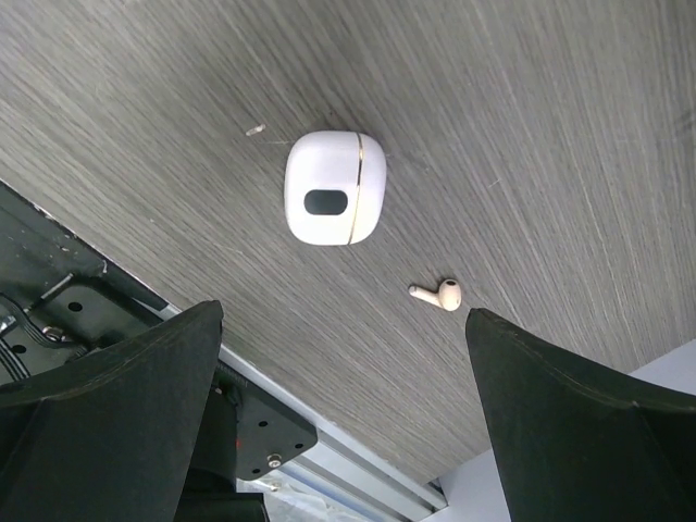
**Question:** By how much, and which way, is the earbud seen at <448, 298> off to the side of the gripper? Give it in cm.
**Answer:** right by 6.0

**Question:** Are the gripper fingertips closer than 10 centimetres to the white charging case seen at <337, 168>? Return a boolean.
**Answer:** True

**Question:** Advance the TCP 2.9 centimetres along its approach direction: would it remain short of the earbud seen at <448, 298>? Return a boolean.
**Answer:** True

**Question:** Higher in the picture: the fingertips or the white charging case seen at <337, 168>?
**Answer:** The white charging case seen at <337, 168>

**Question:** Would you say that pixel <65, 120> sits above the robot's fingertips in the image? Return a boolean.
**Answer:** True

